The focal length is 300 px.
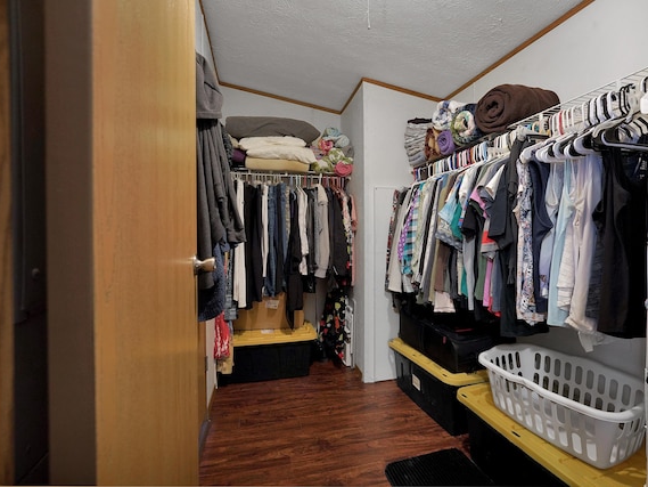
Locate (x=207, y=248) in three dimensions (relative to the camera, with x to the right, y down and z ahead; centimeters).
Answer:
(-38, 1, 101)

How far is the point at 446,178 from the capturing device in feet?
5.64

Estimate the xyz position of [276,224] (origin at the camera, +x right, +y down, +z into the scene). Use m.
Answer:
(-0.34, -0.14, 2.21)

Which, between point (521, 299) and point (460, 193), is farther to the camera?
point (460, 193)

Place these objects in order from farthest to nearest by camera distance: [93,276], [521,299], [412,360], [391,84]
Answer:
[391,84] → [412,360] → [521,299] → [93,276]

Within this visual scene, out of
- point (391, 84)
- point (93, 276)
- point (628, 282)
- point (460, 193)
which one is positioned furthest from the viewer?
point (391, 84)

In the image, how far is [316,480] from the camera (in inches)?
51.8

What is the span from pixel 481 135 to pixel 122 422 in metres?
1.88

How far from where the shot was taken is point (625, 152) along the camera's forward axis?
98 cm

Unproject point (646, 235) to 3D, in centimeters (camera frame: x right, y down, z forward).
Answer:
(100, -2, 92)

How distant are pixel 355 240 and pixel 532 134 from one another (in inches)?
54.3

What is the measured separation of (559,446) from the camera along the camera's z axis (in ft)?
3.59

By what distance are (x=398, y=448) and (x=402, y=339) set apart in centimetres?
78

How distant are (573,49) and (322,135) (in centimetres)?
173

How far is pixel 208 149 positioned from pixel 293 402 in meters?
1.64

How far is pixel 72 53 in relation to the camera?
281mm

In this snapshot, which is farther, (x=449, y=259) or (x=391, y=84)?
(x=391, y=84)

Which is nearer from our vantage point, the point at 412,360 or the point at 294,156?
the point at 412,360

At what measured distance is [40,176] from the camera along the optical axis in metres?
0.30

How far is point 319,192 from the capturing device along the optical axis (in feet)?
7.55

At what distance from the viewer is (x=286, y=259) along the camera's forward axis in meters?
2.21

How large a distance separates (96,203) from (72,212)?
0.02m

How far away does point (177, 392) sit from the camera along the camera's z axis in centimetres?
62
